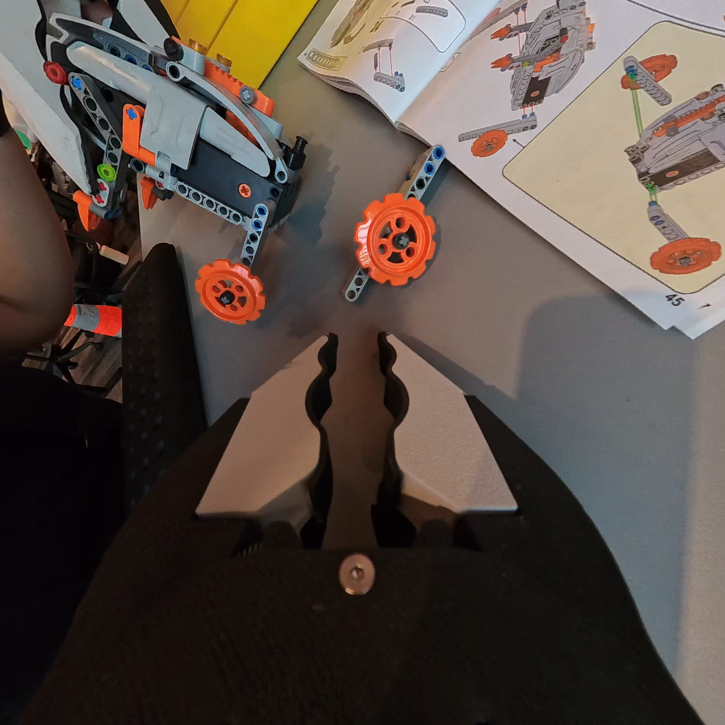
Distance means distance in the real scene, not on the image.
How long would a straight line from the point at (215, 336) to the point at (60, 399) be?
17.2cm.

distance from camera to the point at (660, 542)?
8.8cm.

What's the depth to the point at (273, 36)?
29.2cm.

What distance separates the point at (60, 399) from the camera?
28.5cm.

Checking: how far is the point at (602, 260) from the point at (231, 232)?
28.2cm.

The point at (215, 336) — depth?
25.5cm.

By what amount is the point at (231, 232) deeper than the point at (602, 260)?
17.1cm.

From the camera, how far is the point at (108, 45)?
15.3cm.

